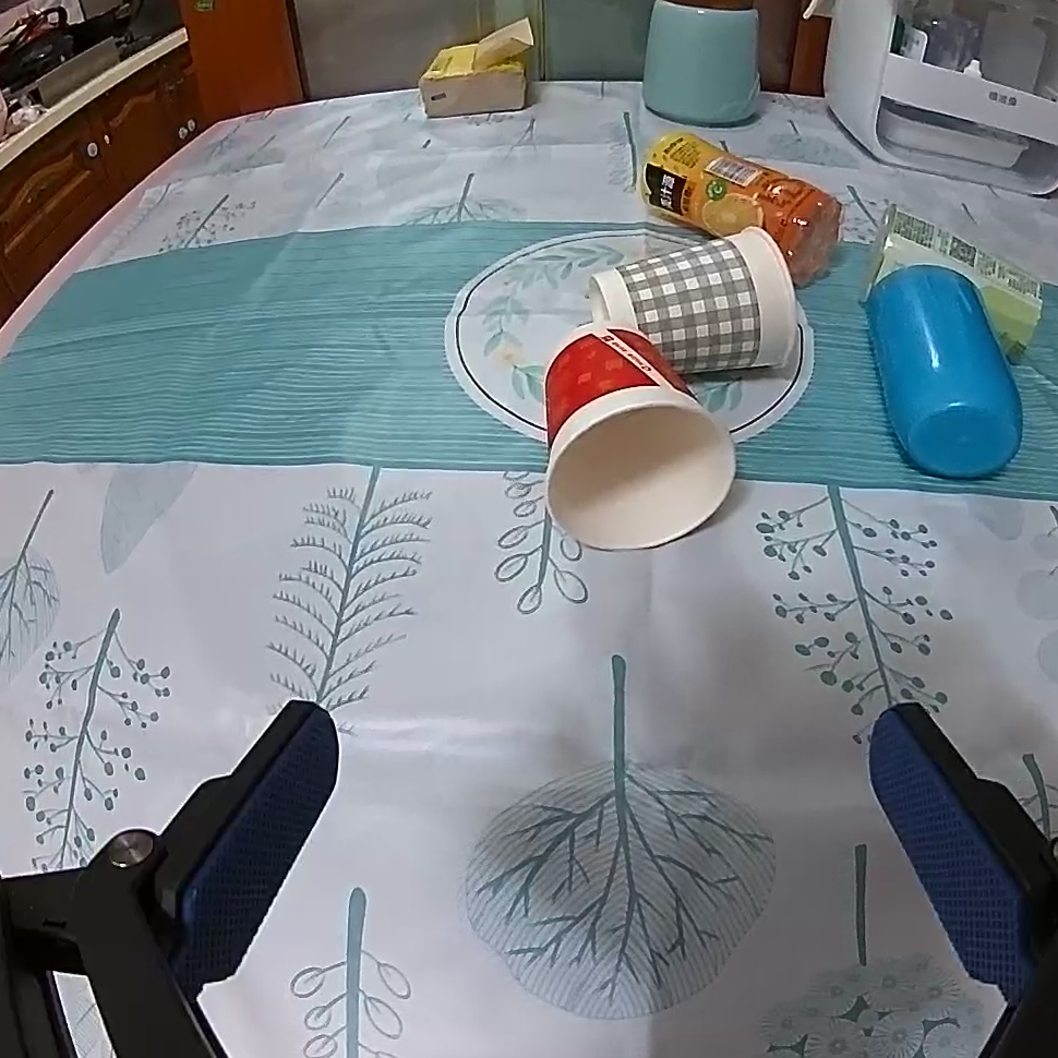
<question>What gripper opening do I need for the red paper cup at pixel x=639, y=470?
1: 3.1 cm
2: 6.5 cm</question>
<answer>2</answer>
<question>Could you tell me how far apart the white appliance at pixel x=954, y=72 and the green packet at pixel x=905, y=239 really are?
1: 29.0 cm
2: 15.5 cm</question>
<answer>1</answer>
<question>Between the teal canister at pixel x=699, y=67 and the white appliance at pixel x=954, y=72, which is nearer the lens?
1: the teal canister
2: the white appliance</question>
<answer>2</answer>
